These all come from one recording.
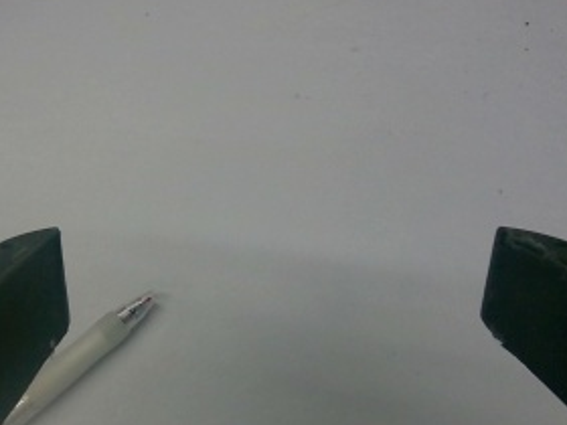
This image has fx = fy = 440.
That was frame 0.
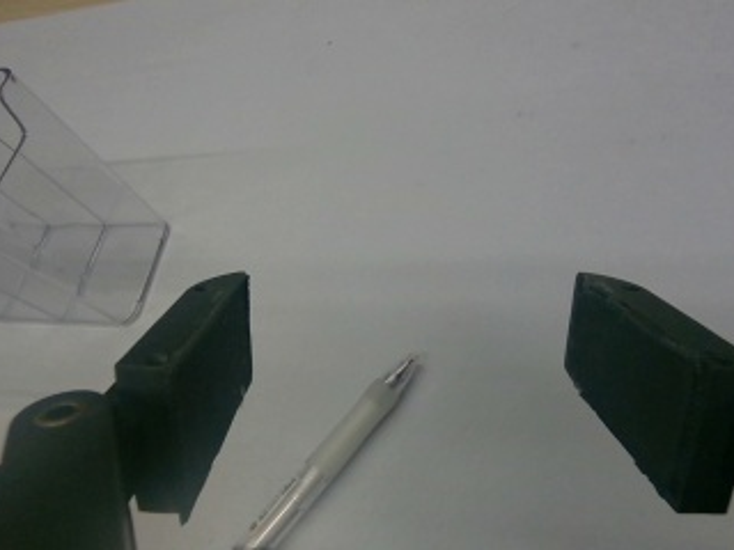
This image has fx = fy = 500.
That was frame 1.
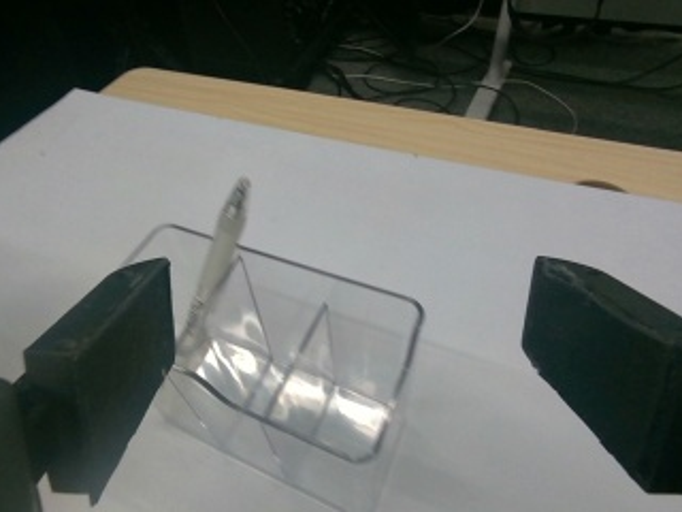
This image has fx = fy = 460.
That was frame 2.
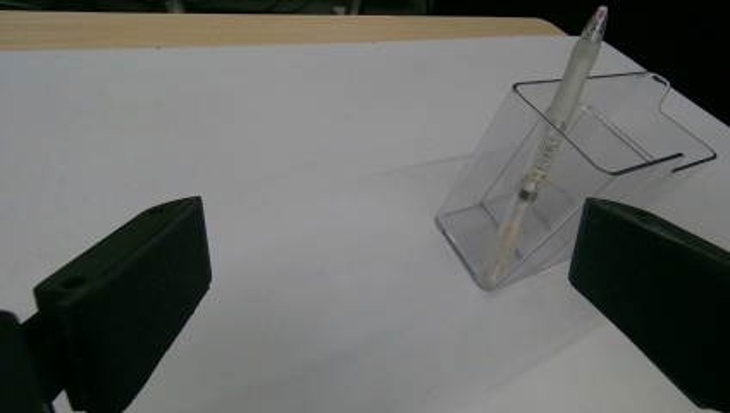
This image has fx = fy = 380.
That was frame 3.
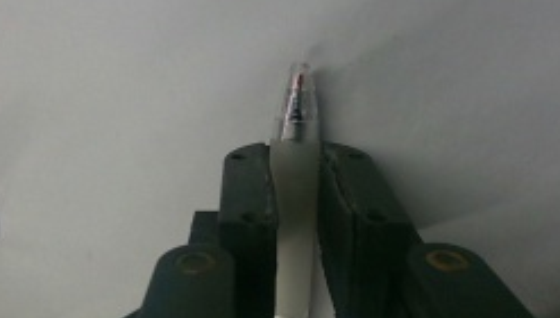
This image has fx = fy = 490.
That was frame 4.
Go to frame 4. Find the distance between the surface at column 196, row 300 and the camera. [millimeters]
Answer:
Approximately 62 millimetres
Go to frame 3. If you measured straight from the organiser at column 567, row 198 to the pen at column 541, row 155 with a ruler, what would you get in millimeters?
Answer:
Approximately 22 millimetres
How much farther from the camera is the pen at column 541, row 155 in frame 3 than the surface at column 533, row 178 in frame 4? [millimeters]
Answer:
75 millimetres
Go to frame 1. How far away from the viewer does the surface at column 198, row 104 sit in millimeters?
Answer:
Approximately 303 millimetres
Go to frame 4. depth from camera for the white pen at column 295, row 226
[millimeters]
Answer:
Approximately 94 millimetres
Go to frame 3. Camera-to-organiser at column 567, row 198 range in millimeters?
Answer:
Approximately 163 millimetres
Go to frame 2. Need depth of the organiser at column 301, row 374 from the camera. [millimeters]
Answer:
Approximately 267 millimetres
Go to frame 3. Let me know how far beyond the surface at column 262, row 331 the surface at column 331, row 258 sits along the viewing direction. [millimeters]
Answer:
Approximately 34 millimetres
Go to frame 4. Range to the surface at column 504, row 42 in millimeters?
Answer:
Approximately 90 millimetres
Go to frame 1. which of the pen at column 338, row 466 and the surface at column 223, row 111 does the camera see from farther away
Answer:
The surface at column 223, row 111
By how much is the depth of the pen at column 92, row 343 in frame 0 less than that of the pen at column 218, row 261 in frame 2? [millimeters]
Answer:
56 millimetres
